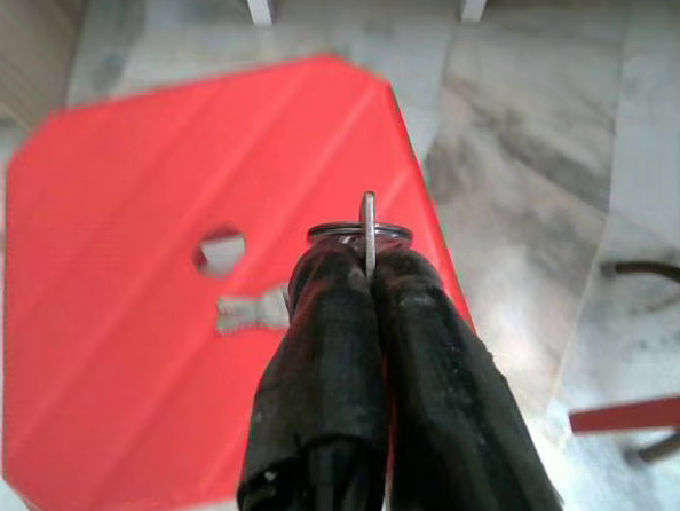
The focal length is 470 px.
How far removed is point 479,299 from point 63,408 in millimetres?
581

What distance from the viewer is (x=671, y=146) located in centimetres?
79.3

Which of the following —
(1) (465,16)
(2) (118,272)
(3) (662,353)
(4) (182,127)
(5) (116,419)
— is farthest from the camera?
(1) (465,16)

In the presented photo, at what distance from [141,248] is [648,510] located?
2.308ft

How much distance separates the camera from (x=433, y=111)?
82.4 centimetres

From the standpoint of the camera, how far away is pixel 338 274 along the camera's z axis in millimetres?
70

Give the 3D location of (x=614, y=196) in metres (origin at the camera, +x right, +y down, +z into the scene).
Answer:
(0.456, -0.098, 0.760)

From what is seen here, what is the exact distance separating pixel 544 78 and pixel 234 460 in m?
0.863

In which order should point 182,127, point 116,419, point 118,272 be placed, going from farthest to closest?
point 182,127 > point 118,272 > point 116,419

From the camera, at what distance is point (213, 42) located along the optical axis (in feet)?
2.913

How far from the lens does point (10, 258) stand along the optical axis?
276 mm

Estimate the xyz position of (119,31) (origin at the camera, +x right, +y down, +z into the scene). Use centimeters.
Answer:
(-43.4, -44.1, 90.6)

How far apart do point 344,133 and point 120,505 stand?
0.239m

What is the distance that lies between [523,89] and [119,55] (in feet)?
2.511

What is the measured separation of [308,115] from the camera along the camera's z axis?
30.1 centimetres

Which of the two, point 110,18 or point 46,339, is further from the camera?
point 110,18

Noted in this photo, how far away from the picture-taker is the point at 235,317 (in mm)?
251

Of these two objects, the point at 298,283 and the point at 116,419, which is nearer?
the point at 298,283

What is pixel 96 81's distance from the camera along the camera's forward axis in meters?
0.868

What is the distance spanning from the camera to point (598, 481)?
2.010ft

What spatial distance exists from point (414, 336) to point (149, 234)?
24.7cm

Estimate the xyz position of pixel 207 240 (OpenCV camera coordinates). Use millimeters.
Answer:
(-78, -9, 271)
